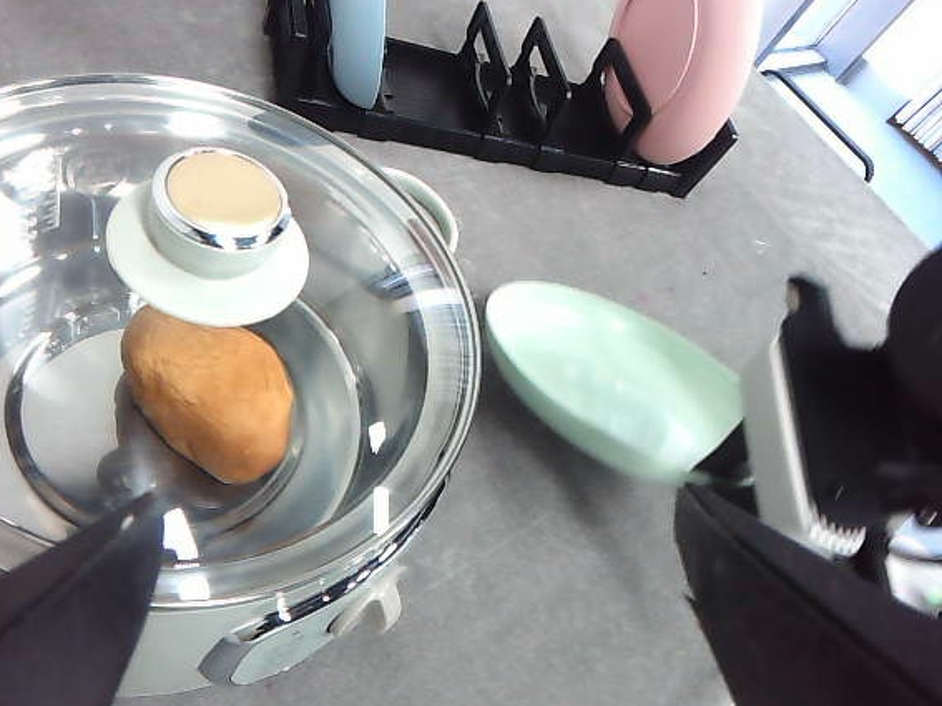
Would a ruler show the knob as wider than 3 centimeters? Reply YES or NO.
YES
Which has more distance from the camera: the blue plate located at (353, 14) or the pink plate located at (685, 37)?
pink plate
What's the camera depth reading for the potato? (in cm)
32.2
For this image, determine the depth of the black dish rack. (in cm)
69.0
